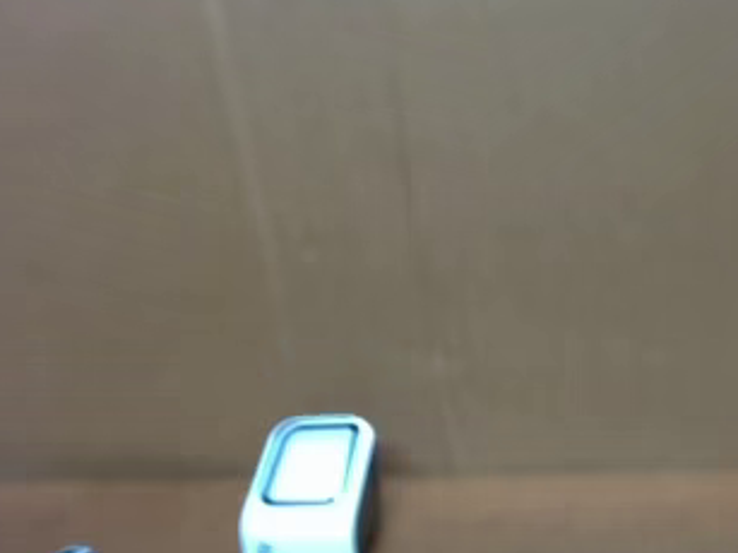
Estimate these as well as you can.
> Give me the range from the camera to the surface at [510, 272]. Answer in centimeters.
The camera is 64.7 centimeters from the surface at [510, 272].
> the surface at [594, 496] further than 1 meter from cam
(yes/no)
no
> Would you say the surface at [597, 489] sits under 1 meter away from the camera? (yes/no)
yes
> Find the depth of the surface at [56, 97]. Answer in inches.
Depth: 28.4 inches.
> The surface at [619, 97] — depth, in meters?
0.576 meters from the camera.
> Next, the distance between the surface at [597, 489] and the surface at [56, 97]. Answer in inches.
22.7 inches or so.
